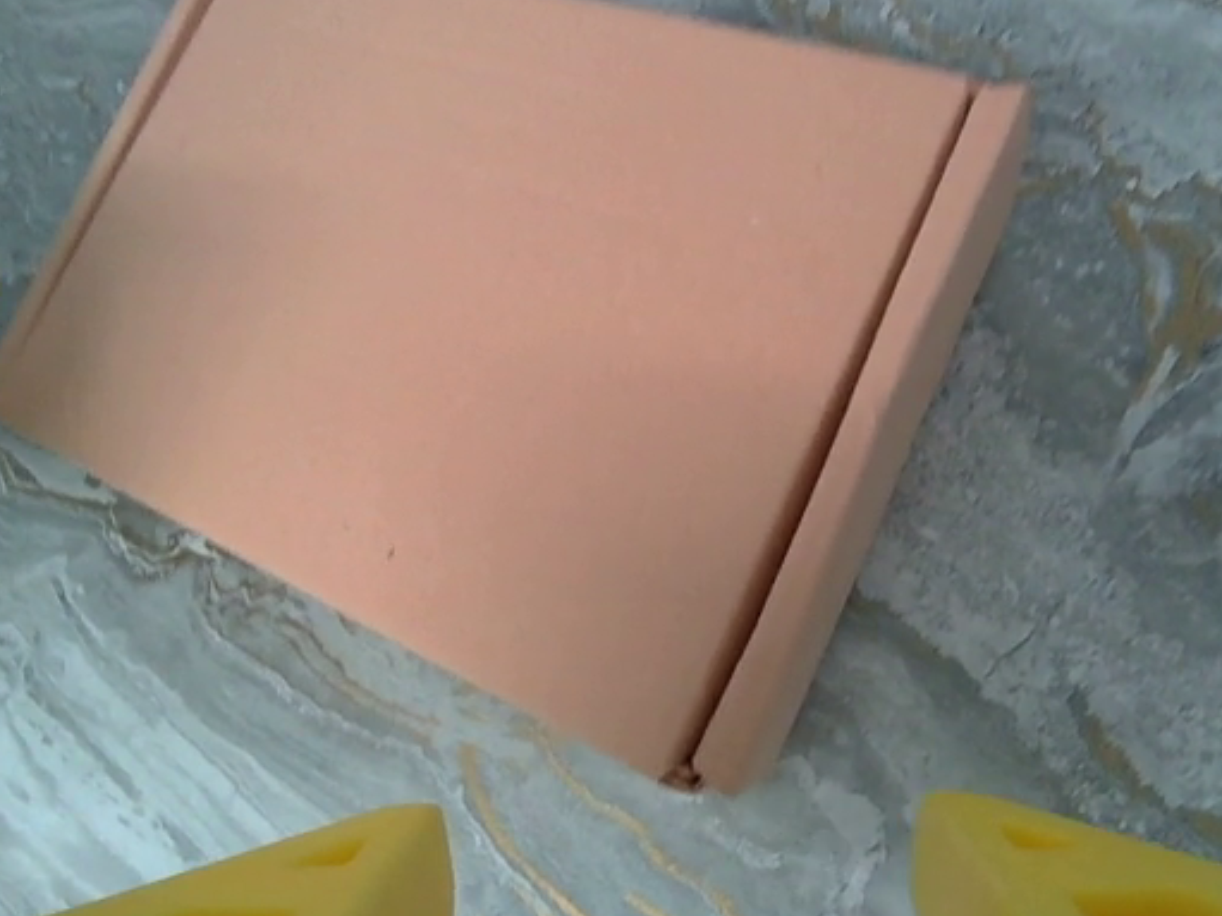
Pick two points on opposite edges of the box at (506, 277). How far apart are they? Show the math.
Actual size ≈ 10.3 cm
Edge pixels: (359, 619), (623, 9)
Size in pixels = √((623 - 359)² + (619 - 9)²) = 665 px
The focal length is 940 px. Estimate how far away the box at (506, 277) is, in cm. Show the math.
Depth = focal length · actual size / size in pixels = 940 · 10.3 / 665 = 14.6 cm
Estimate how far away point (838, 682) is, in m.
0.154
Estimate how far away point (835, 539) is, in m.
0.124
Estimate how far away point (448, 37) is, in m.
0.155
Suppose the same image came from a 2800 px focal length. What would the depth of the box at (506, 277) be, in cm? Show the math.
Depth = focal length · actual size / size in pixels = 2800 · 10.3 / 665 = 43.4 cm
